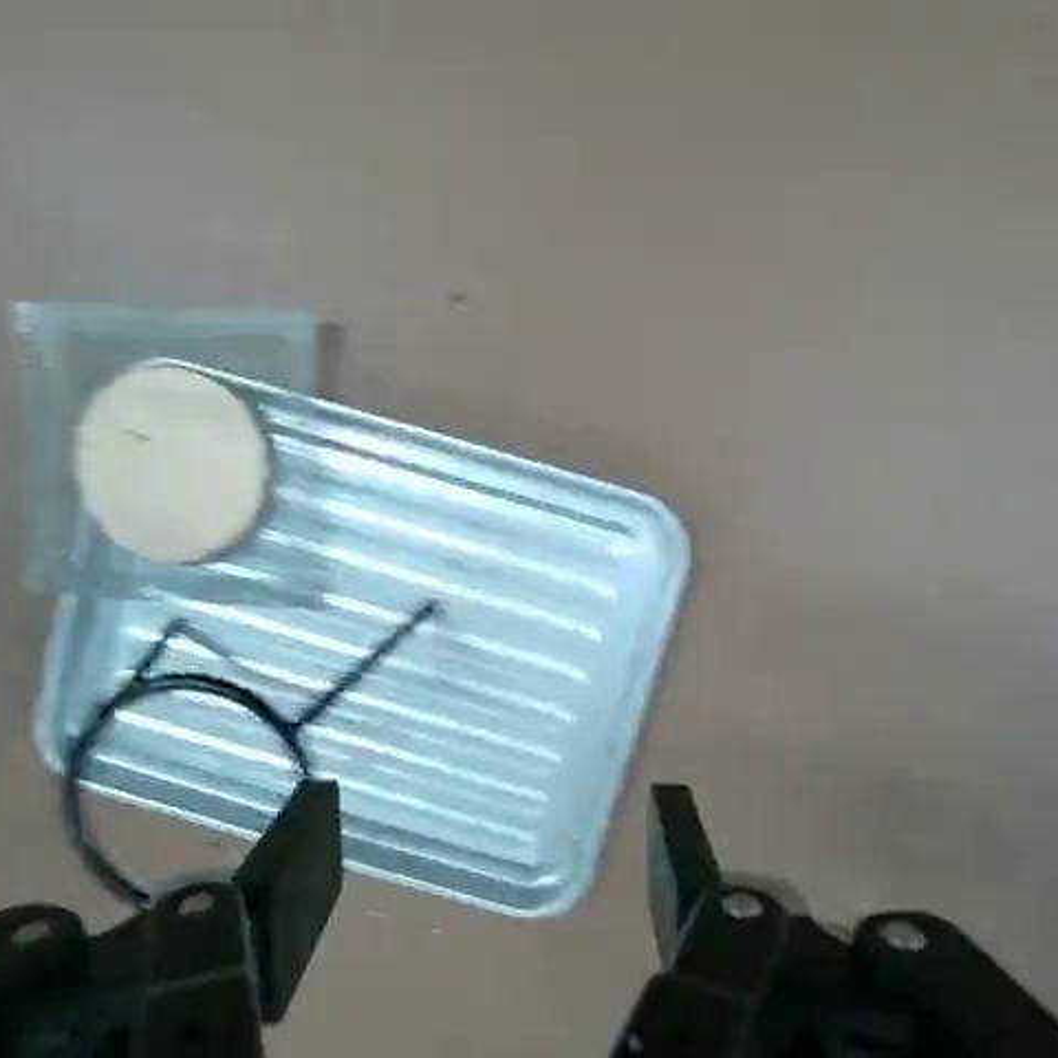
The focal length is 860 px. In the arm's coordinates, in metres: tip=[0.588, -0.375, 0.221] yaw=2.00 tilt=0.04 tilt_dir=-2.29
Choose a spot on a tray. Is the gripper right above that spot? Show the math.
Tray: at (519, 664)
Where the gripper would land: (539, 610)
Offset right in the picture ≈ -0.009 m
Offset up in the picture ≈ -0.024 m
Picture right, in the arm's axes = (cos(yaw), sin(yaw)) = (cos(2.00), sin(2.00)) = (-0.416, 0.909)
Picture up, in the arm's axes = (-sin(yaw), cos(yaw)) = (-0.909, -0.416)
Move = offset right · picture right + offset up · picture up = -0.009 · (-0.416, 0.909) + (-0.024) · (-0.909, -0.416) = (0.026, 0.002) m
Target = tip + move = (0.588, -0.375) + (0.026, 0.002) = (0.614, -0.373) m
Distance to move = √(0.026² + 0.002²) = 0.026 m
Lined up (within 0.02 m)? 0.026 ≥ 0.02, so no
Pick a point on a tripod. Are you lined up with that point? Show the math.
Tripod: at (188, 682)
Where the gripper would land: (539, 610)
Offset right in the picture ≈ -0.159 m
Offset up in the picture ≈ -0.033 m
Picture right, in the arm's axes = (cos(yaw), sin(yaw)) = (cos(2.00), sin(2.00)) = (-0.416, 0.909)
Picture up, in the arm's axes = (-sin(yaw), cos(yaw)) = (-0.909, -0.416)
Move = offset right · picture right + offset up · picture up = -0.159 · (-0.416, 0.909) + (-0.033) · (-0.909, -0.416) = (0.096, -0.131) m
Target = tip + move = (0.588, -0.375) + (0.096, -0.131) = (0.684, -0.506) m
Distance to move = √(0.096² + (-0.131)²) = 0.162 m
Lined up (within 0.02 m)? 0.162 ≥ 0.02, so no
